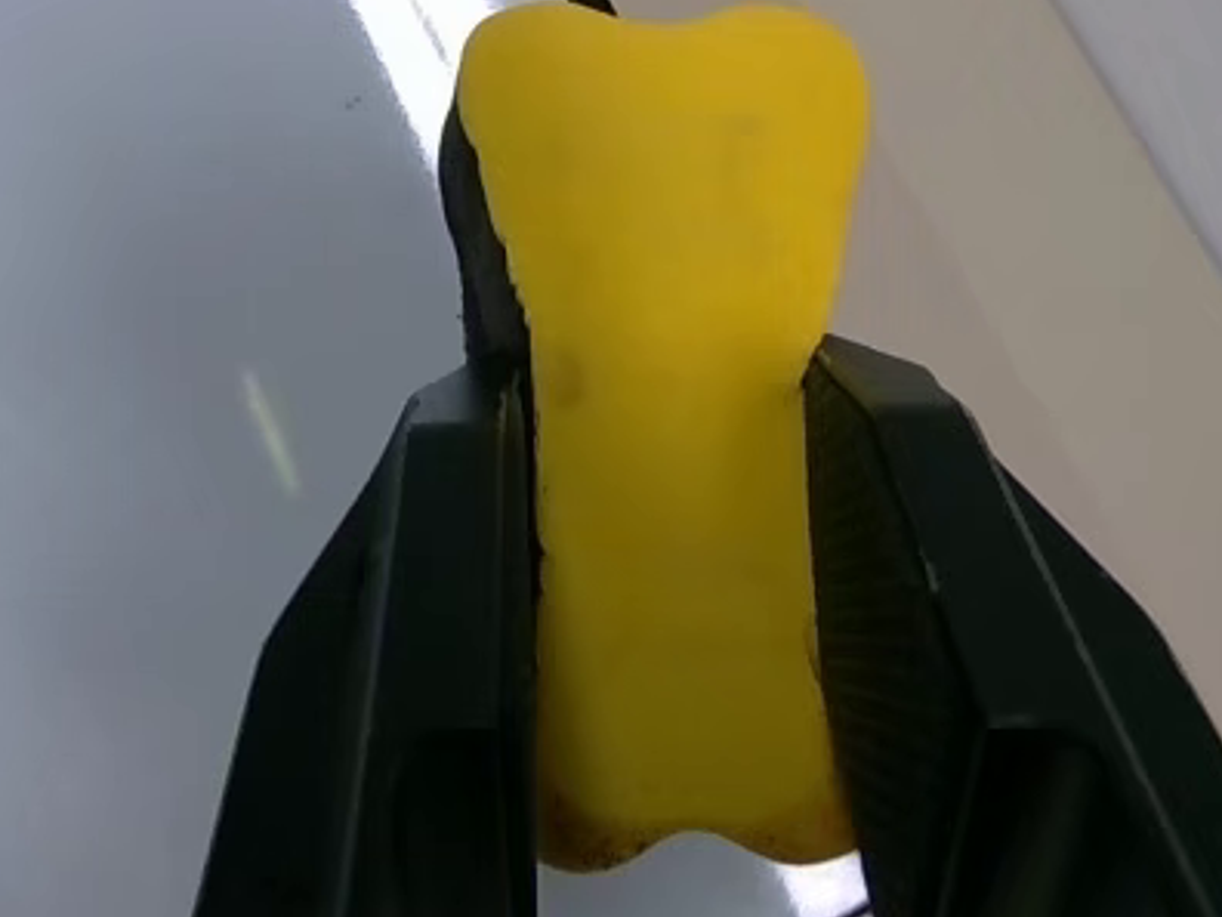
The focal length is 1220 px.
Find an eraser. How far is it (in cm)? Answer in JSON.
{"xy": [677, 443], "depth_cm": 9.1}
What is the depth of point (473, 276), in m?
0.100
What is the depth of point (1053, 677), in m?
0.063
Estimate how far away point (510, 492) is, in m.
0.077
